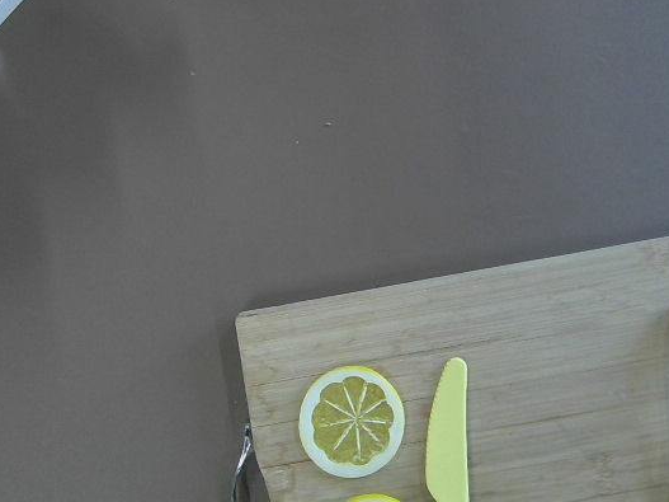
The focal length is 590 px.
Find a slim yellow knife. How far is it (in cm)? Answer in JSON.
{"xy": [446, 444], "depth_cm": 32.2}
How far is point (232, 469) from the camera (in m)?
0.339
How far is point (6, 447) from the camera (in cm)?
34.3
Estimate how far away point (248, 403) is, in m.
0.331
